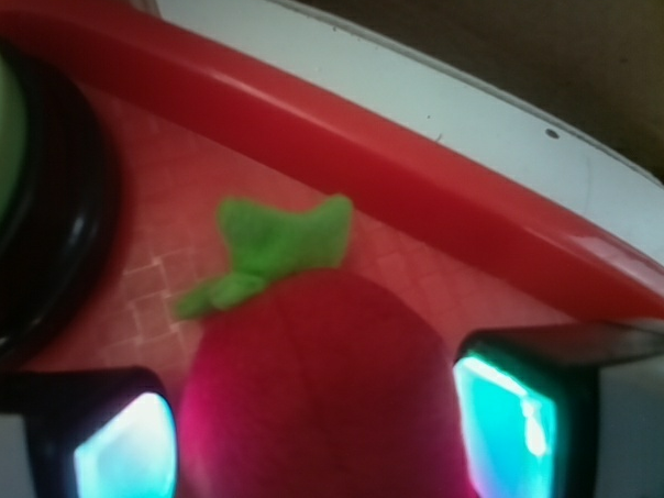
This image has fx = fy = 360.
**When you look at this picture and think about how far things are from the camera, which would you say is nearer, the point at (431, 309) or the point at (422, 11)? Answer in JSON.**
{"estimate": "point at (431, 309)"}

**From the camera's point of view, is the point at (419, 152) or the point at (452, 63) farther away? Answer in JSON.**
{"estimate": "point at (452, 63)"}

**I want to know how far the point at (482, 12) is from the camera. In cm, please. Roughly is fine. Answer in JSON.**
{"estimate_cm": 11}

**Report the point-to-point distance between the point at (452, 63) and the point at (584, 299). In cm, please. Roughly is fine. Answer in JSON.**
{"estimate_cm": 8}

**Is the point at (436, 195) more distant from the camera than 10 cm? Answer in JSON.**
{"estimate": false}

